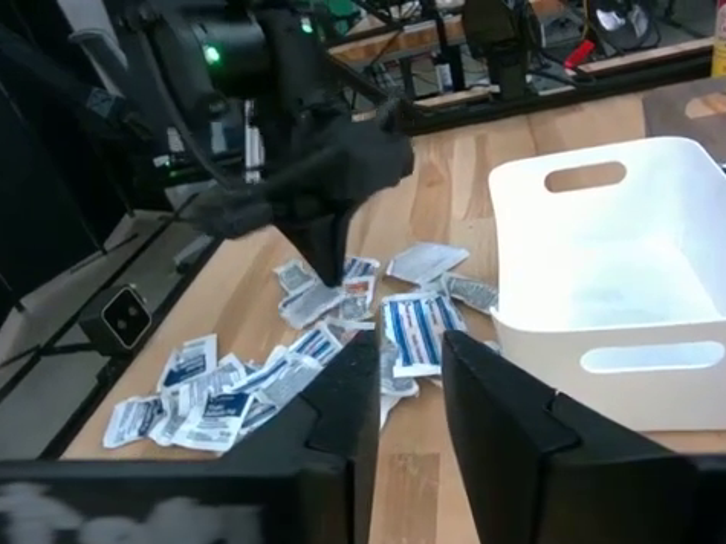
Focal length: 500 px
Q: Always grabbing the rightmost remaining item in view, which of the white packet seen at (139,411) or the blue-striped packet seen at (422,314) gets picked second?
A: the white packet
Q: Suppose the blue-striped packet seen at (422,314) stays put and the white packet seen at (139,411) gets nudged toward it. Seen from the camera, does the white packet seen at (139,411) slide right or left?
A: right
